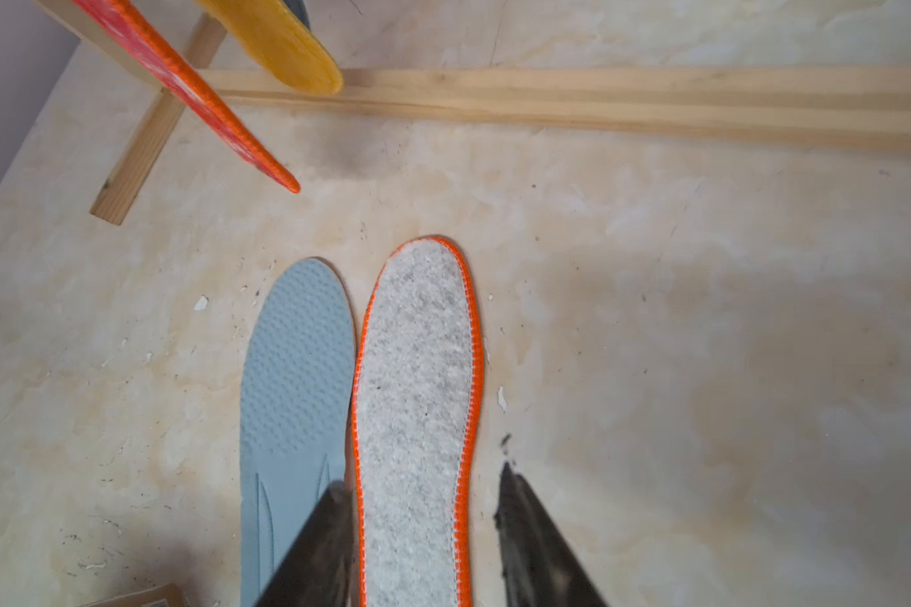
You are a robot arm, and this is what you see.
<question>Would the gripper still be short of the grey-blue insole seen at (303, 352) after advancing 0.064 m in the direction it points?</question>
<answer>Yes</answer>
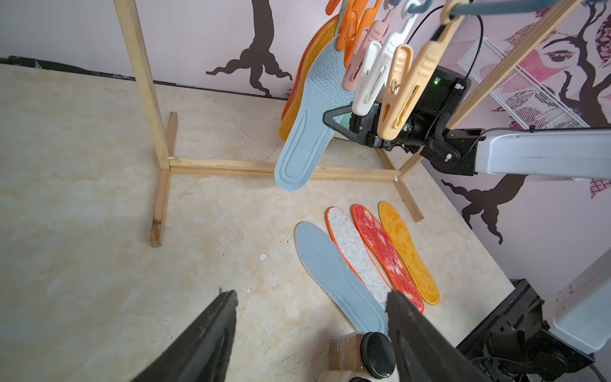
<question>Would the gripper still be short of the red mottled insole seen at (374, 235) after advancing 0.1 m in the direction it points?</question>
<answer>Yes</answer>
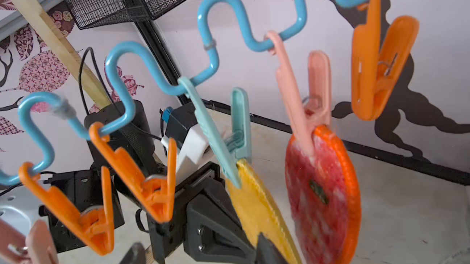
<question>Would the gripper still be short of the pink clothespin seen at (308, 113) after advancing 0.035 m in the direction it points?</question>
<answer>Yes</answer>
